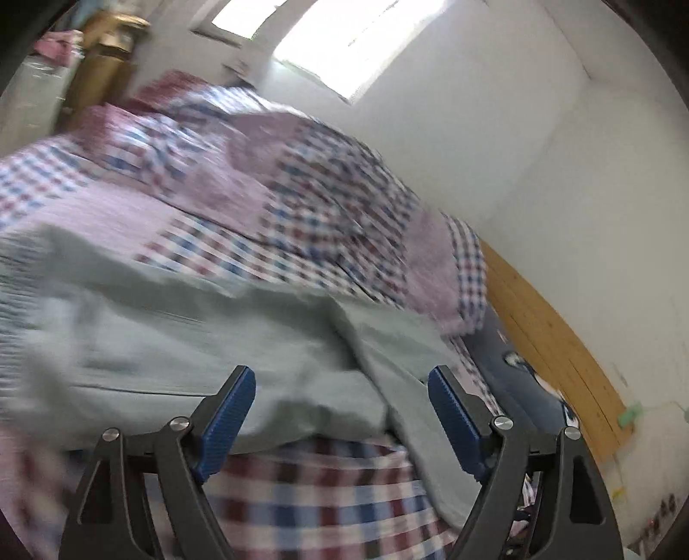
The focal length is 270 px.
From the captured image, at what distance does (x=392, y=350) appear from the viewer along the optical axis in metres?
0.58

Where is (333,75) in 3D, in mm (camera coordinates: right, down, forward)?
(-26, -1122, 981)

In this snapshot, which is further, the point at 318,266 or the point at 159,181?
the point at 318,266

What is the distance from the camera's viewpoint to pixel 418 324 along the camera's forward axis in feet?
2.61

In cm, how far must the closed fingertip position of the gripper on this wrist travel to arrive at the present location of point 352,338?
31.5

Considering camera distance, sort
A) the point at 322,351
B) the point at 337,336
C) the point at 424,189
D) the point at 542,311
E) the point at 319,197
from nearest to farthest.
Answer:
the point at 322,351, the point at 337,336, the point at 319,197, the point at 542,311, the point at 424,189

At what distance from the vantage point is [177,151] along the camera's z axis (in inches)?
18.88

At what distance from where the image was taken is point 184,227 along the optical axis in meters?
0.44

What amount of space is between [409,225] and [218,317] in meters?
0.88

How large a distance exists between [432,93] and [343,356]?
4.537 ft

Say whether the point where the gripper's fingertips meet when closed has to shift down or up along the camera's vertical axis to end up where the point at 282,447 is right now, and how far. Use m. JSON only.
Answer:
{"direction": "down", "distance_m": 0.116}

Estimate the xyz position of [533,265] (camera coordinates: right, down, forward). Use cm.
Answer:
(103.3, -17.9, 112.9)

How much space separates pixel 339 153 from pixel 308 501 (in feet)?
2.97

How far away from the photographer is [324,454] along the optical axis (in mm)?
259

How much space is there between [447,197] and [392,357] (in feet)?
3.99

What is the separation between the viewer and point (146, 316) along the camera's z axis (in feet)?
0.76

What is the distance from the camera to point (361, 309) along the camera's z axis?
622mm

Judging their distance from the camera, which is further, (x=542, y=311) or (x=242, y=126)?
(x=542, y=311)

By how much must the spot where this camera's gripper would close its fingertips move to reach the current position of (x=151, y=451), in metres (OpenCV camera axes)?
(-0.056, 0.011, -0.076)

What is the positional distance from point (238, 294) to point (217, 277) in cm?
7.4

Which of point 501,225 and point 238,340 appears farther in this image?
point 501,225

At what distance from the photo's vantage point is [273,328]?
1.260ft

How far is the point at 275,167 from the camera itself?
678 mm

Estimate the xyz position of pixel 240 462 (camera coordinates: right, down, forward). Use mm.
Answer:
(-89, 149, 198)

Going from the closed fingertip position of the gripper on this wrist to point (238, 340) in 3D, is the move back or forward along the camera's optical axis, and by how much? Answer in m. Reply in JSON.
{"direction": "forward", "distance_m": 0.185}

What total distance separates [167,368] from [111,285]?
11.9 cm

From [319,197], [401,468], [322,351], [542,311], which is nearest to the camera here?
[401,468]
